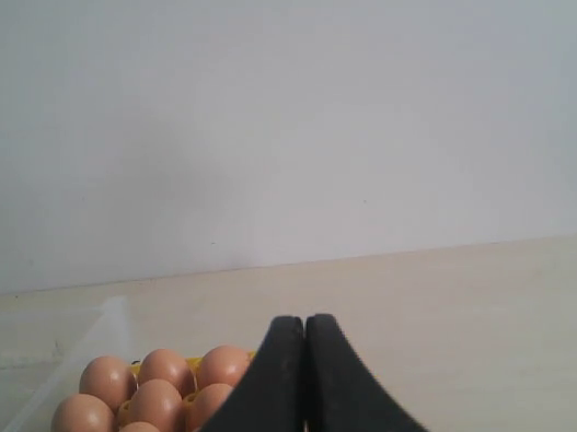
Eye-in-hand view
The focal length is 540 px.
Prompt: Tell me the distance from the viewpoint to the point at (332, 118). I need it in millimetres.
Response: Depth: 655mm.

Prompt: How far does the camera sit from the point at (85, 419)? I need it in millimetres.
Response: That's 365mm.

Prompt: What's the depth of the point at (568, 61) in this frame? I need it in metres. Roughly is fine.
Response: 0.63m or so.

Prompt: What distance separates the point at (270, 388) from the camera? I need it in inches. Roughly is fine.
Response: I'd estimate 3in.

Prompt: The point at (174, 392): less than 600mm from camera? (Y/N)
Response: Y

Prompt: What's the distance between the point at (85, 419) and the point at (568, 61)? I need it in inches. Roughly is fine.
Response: It's about 24in.

